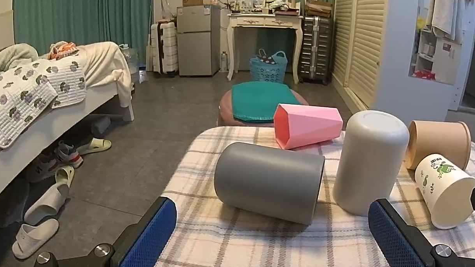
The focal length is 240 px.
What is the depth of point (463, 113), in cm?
133.7
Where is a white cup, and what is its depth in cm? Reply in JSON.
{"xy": [445, 186], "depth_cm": 19.6}
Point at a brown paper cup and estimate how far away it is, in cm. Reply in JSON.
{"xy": [447, 138], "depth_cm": 26.6}
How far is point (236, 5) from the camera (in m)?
2.35
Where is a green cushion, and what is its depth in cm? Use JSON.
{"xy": [255, 100], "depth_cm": 66.4}
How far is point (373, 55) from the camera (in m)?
1.41
